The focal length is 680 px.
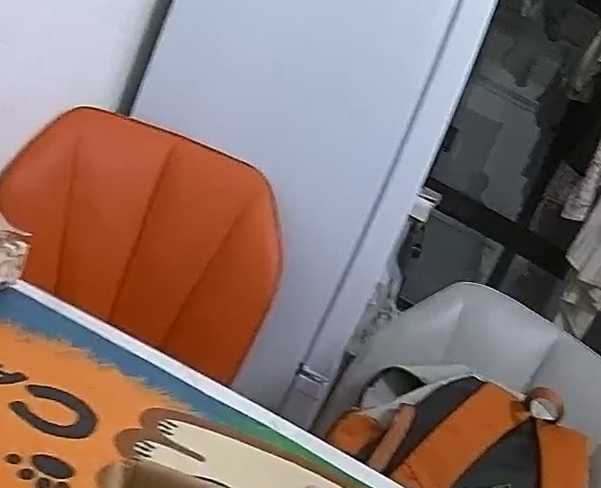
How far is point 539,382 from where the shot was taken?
0.974 m

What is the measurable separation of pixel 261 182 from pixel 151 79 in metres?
0.283

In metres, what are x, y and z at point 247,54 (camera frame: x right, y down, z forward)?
(-0.080, -0.334, 1.172)

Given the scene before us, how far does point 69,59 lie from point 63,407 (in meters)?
0.722

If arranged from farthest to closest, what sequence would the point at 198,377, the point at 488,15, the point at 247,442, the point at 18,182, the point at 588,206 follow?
the point at 588,206, the point at 488,15, the point at 18,182, the point at 198,377, the point at 247,442

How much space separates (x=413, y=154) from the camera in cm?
115.2

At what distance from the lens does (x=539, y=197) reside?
3133mm

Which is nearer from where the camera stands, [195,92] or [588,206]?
[195,92]

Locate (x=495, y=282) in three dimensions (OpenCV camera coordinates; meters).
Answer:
(0.963, 0.152, 3.275)

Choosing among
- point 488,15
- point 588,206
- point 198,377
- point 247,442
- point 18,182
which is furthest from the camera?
point 588,206

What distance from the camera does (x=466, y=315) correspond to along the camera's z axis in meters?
1.019

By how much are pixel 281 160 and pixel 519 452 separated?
61.8cm

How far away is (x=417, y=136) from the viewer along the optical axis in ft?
3.770

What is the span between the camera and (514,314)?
1.035 meters

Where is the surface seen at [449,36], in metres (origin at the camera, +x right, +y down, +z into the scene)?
(0.265, -0.360, 1.121)

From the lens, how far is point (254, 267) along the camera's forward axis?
3.551 feet

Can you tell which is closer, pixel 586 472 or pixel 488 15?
pixel 586 472

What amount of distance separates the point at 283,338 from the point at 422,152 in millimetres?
409

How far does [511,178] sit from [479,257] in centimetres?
43.5

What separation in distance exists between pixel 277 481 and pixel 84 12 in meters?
0.812

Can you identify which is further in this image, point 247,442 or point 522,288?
point 522,288

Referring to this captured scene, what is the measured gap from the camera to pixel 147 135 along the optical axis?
1.131 meters

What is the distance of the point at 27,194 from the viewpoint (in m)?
0.980
